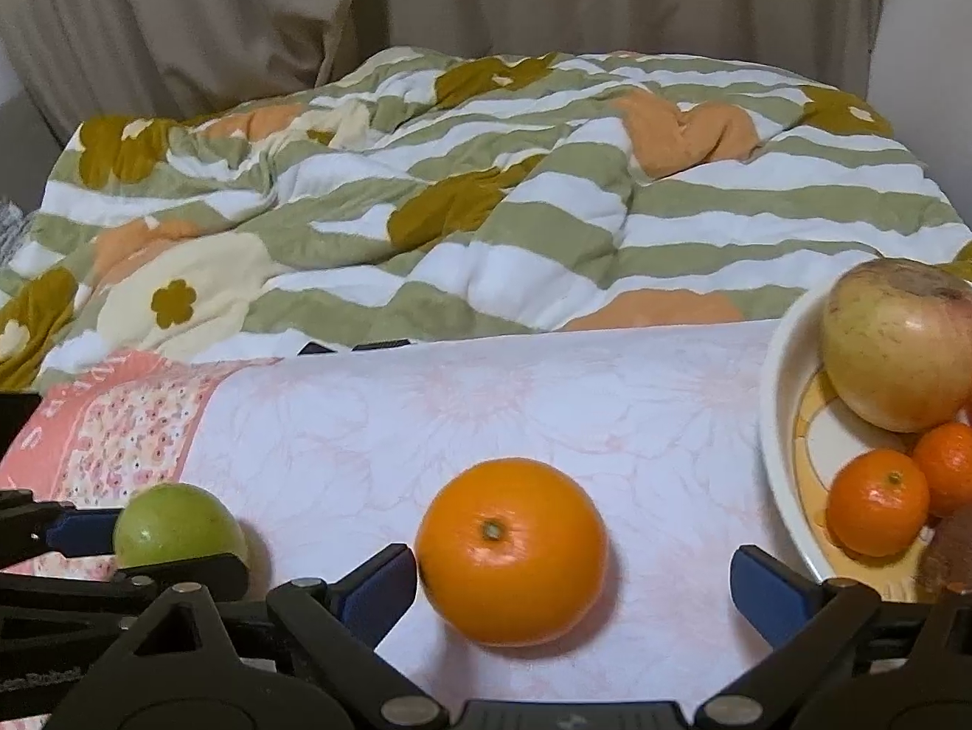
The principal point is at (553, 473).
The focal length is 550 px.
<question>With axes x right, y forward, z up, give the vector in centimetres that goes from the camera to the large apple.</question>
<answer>[11.4, 16.3, 2.6]</answer>
